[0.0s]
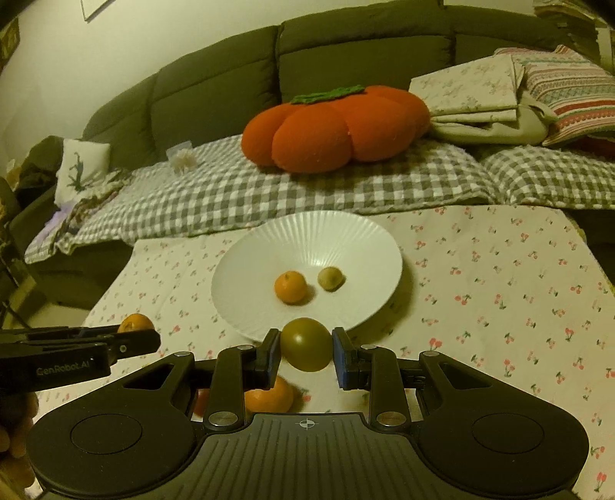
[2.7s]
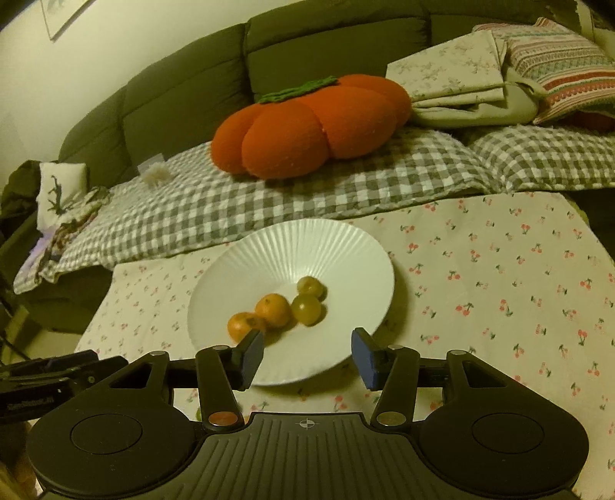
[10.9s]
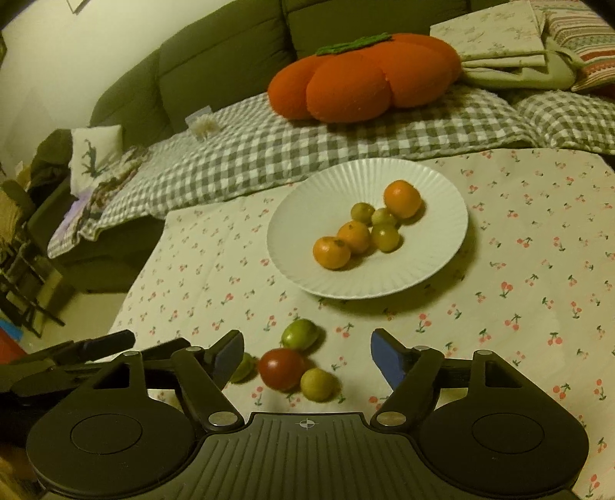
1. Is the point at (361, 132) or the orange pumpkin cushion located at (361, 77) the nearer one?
orange pumpkin cushion located at (361, 77)
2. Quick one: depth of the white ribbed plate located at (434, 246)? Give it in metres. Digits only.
0.248
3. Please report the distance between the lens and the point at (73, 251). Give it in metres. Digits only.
0.819
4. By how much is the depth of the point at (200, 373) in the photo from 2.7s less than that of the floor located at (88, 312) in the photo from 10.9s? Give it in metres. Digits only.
1.002
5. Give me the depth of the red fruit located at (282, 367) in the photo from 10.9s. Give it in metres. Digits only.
0.217
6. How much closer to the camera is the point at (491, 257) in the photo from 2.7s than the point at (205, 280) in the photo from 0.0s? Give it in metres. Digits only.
0.128
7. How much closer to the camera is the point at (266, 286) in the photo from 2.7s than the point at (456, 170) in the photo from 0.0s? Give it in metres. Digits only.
0.075
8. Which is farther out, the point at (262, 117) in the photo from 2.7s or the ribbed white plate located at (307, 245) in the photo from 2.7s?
point at (262, 117) in the photo from 2.7s
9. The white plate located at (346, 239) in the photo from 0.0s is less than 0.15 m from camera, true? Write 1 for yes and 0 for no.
0
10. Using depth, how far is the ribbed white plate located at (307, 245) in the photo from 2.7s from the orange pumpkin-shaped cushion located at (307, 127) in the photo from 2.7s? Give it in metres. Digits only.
0.164
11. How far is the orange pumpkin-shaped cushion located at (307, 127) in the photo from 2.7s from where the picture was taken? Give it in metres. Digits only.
0.354
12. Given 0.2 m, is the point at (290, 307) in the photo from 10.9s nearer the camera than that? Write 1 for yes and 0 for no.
0
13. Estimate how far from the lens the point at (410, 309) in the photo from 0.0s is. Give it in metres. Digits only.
0.279
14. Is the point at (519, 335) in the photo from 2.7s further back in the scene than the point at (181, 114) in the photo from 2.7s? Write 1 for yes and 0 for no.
0
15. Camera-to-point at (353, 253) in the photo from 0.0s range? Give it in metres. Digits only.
0.341
